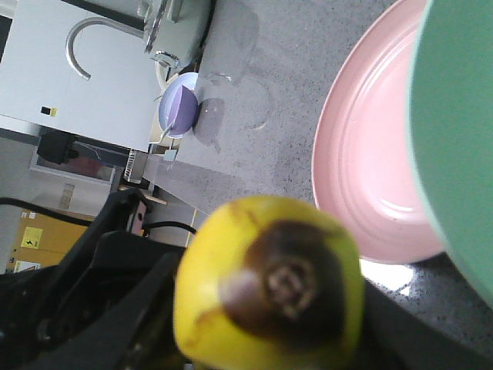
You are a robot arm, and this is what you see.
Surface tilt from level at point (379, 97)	6°
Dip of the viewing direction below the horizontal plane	22°
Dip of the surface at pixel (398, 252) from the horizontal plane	43°
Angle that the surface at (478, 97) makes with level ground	74°
